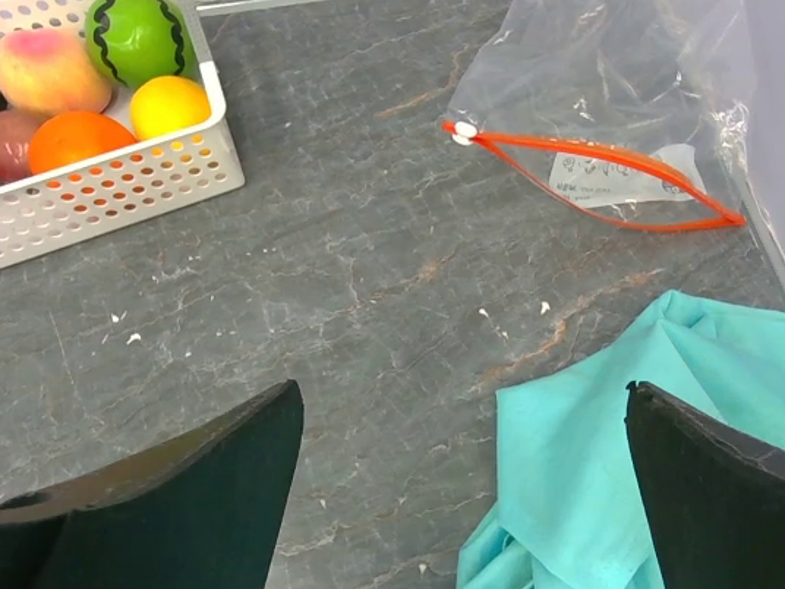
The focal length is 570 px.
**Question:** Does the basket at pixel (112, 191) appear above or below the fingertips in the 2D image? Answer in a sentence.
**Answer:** In the 2D image, the basket at pixel (112, 191) is above the fingertips.

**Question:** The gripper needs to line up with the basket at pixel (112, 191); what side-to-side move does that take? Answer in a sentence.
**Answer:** The TCP must translate sideways to align with the basket, by 26.8 cm left.

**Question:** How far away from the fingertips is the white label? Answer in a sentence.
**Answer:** The straight-line distance between the gripper tips and the white label is 37.8 cm.

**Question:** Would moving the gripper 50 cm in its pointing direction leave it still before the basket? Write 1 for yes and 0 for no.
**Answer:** 0

